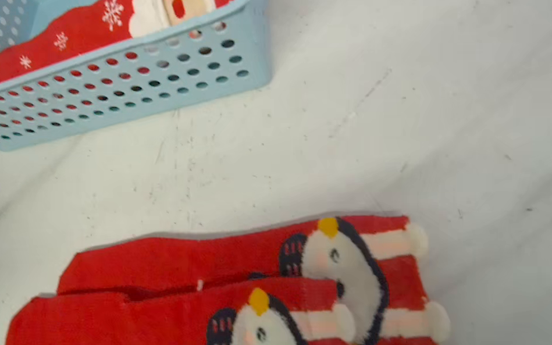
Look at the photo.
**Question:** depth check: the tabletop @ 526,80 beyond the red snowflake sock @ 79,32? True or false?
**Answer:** false

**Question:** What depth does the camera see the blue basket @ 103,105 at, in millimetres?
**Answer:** The distance from the camera to the blue basket @ 103,105 comes out to 285 millimeters.

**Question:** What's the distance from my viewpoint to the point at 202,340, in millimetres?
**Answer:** From where the picture was taken, the point at 202,340 is about 213 millimeters away.

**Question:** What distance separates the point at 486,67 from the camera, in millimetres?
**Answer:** In camera coordinates, the point at 486,67 has a depth of 261 millimeters.

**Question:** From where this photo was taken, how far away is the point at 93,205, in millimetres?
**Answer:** The point at 93,205 has a depth from the camera of 287 millimeters.

